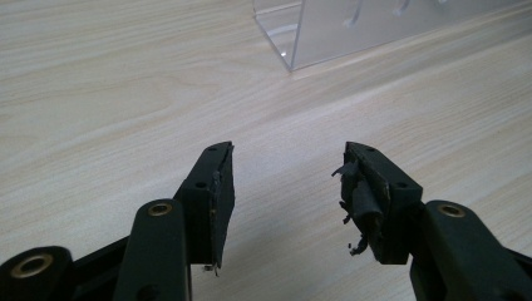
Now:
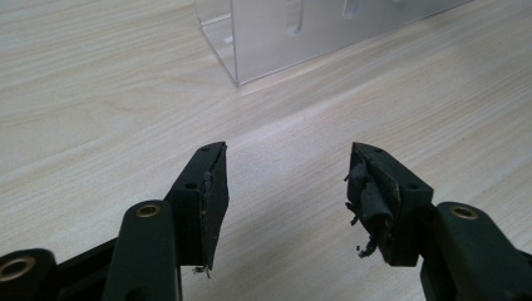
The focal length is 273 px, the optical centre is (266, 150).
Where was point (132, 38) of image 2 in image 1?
[192, 22]
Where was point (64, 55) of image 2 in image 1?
[132, 34]
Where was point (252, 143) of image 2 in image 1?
[305, 122]
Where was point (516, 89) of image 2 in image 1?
out of view
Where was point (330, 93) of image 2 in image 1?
[375, 83]
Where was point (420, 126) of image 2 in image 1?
[458, 117]
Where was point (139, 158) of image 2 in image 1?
[204, 127]
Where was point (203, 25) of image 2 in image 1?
[257, 14]
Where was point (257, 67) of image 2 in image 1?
[311, 54]
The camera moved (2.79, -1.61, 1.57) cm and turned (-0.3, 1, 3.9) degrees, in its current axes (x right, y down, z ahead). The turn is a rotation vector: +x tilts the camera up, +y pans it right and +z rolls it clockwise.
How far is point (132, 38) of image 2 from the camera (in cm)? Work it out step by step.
In image 1: (192, 22)
Lens distortion: small
Corrected for the turn = (192, 22) rotated by (0.3, -1, -3.9) degrees = (178, 25)
Parallax in x = 178 - 132 = 46 px
Pixels from centre = 178 - 266 = -88 px
Depth = (focal length * move right - pixels from centre * move ahead) / parallax = (273 * 2.79 - (-88) * 1.57) / 46 = (761.67 - (-138.16)) / 46 = 899.83 / 46 = 19.6 cm
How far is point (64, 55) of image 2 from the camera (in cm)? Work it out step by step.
In image 1: (132, 34)
Lens distortion: small
Corrected for the turn = (132, 34) rotated by (0.3, -1, -3.9) degrees = (118, 41)
Parallax in x = 118 - 64 = 54 px
Pixels from centre = 118 - 266 = -148 px
Depth = (focal length * move right - pixels from centre * move ahead) / parallax = (273 * 2.79 - (-148) * 1.57) / 54 = (761.67 - (-232.36)) / 54 = 994.03 / 54 = 18.4 cm
